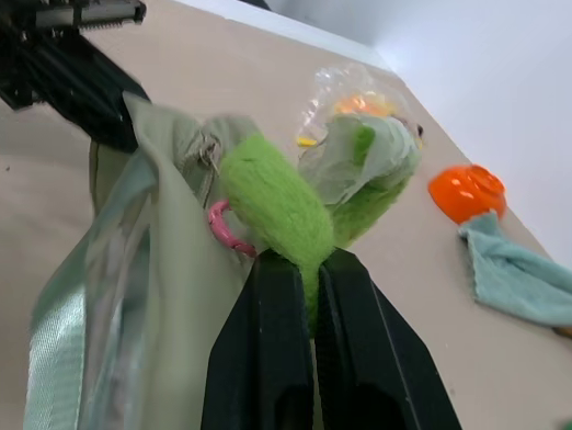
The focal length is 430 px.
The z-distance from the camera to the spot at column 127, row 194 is 14.8 centimetres.
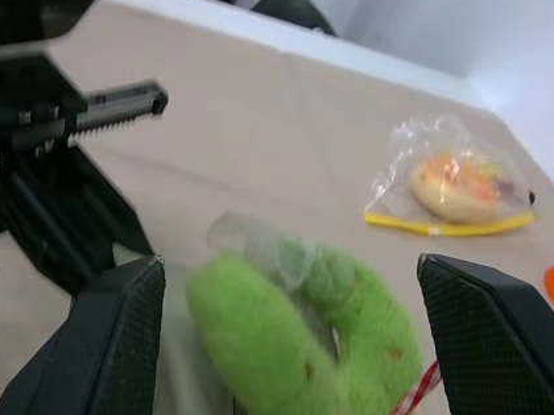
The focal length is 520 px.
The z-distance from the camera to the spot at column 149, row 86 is 19.6 centimetres.
